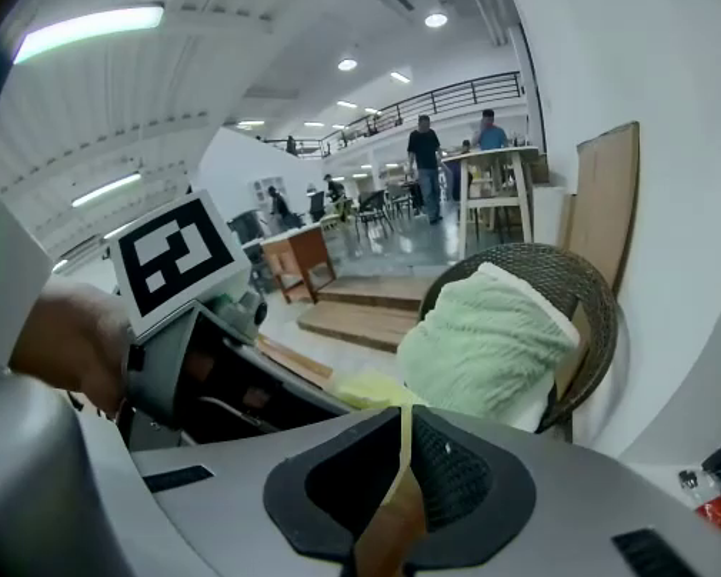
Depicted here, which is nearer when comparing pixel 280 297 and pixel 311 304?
pixel 311 304

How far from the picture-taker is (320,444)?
2.68 inches

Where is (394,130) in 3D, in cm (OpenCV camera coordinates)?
(62.8, -357.2, 426.6)

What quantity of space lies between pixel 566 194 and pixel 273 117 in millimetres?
5421

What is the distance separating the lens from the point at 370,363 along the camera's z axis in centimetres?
123.8

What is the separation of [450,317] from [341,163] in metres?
5.554

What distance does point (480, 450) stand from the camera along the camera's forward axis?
0.170 ft

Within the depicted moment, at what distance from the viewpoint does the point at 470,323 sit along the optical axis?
0.451 m

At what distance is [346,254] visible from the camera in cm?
289.2

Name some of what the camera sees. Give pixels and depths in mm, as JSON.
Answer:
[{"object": "cloth", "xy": [364, 396], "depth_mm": 144}]

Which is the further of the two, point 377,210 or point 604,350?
point 377,210

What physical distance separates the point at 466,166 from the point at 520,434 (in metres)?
1.520

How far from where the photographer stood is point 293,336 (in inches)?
71.50

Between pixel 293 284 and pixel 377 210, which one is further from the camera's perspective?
pixel 377 210

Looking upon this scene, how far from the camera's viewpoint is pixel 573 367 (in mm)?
357

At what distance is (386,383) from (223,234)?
0.142 metres

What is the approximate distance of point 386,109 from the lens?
4.347m

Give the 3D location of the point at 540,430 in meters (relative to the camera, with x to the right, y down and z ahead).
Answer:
(0.322, 0.267, 0.262)
